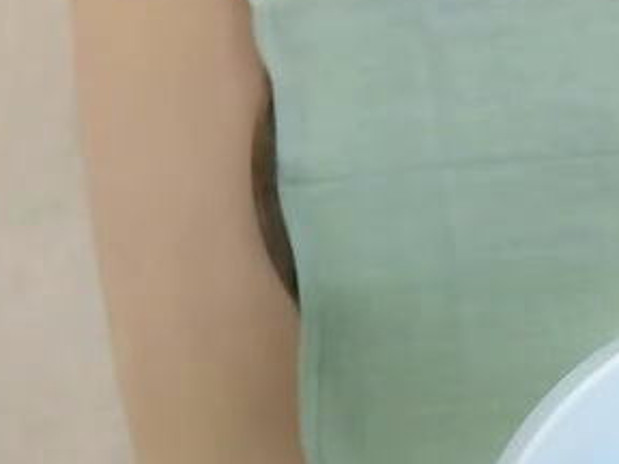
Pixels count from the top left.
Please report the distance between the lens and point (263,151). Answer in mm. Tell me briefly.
Depth: 406 mm.
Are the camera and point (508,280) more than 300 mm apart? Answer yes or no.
yes
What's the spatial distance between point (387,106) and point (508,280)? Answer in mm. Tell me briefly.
Roughly 109 mm in a straight line.
